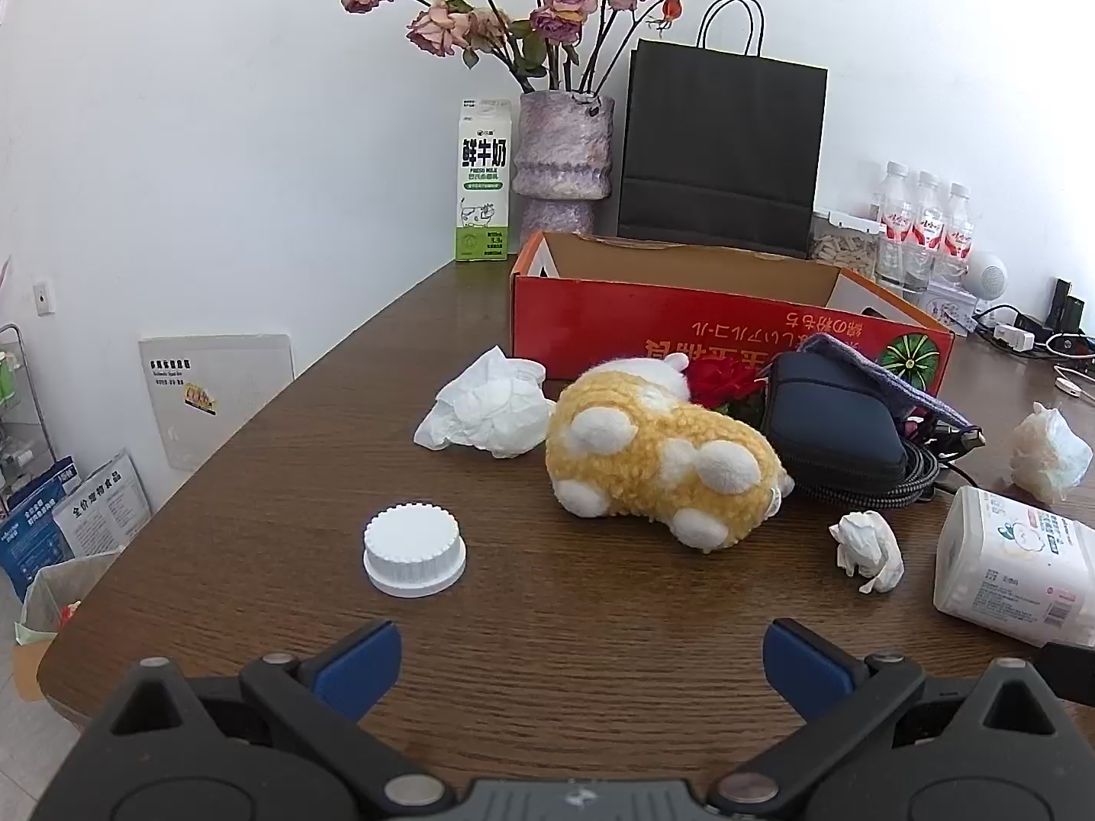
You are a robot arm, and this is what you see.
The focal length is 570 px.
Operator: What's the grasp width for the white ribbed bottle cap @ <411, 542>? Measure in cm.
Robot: 3.9 centimeters
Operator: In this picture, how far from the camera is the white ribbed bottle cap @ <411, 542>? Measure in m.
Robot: 0.212 meters
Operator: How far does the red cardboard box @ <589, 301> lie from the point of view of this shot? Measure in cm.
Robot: 35.4 centimeters
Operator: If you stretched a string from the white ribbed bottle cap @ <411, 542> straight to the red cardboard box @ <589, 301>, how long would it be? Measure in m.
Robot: 0.211 meters
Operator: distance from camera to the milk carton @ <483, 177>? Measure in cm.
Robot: 69.1 centimeters
